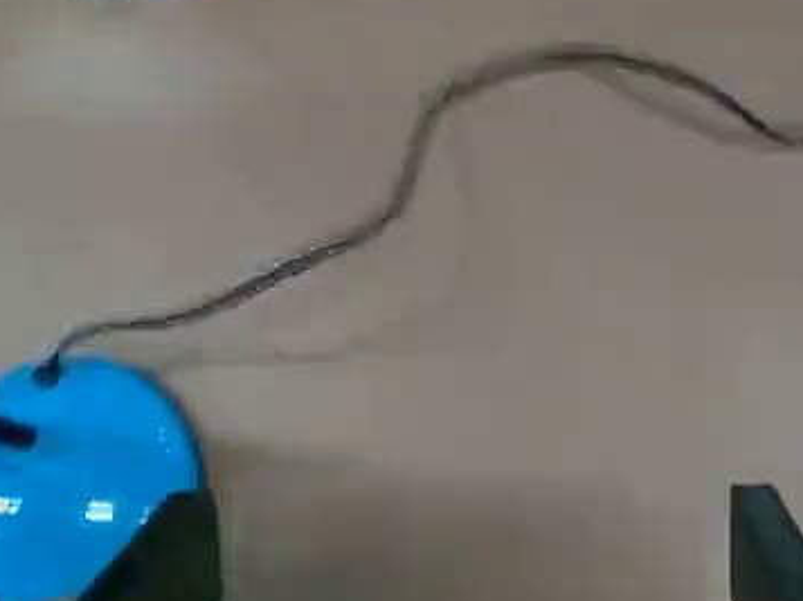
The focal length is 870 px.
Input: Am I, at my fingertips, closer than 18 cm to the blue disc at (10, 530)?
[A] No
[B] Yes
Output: A
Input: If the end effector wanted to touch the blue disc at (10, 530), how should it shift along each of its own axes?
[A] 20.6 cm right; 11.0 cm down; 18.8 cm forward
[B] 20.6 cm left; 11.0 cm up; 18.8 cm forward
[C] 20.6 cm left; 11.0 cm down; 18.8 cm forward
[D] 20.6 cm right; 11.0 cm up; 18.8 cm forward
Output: C
